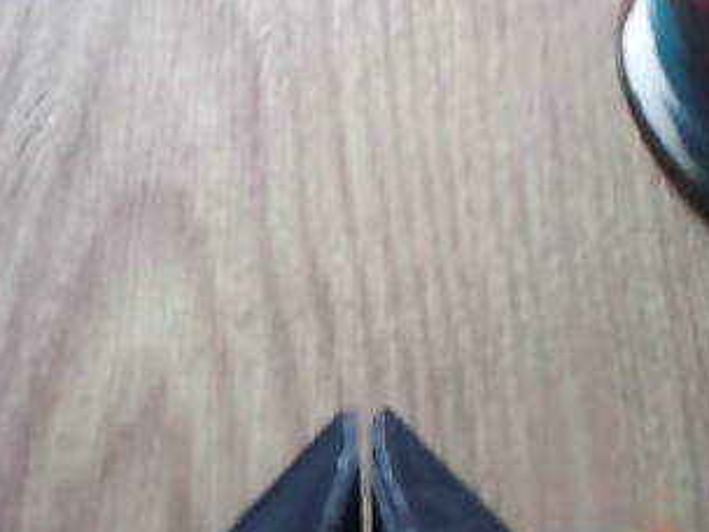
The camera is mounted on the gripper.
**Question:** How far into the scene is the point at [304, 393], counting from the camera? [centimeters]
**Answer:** 14.7 centimeters.

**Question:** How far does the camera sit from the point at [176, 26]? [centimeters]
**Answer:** 15.8 centimeters.

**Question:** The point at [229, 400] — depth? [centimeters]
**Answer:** 14.7 centimeters.

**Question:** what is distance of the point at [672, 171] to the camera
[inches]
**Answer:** 6.0 inches.

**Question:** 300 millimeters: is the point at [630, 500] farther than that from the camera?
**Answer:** No.

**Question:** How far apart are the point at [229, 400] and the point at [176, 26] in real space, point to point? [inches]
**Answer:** 2.2 inches.

